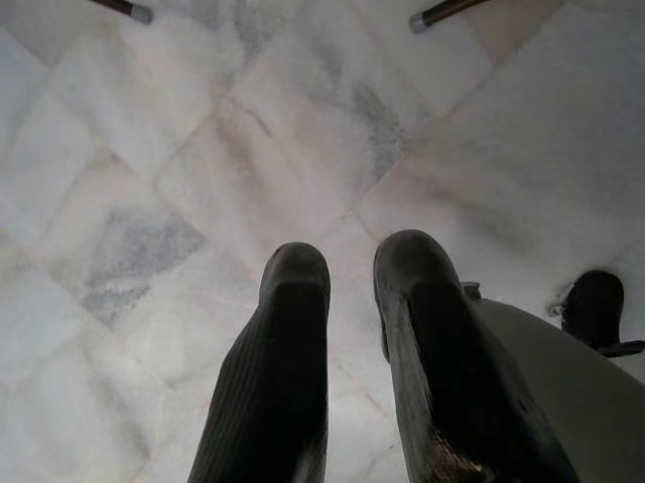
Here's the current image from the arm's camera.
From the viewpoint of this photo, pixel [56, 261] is 73 centimeters away.
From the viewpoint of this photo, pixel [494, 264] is 63 centimeters away.
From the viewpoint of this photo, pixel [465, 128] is 62 centimeters away.
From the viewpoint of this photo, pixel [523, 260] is 62 centimeters away.
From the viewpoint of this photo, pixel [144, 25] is 68 centimeters away.
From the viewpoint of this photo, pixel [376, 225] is 65 centimeters away.
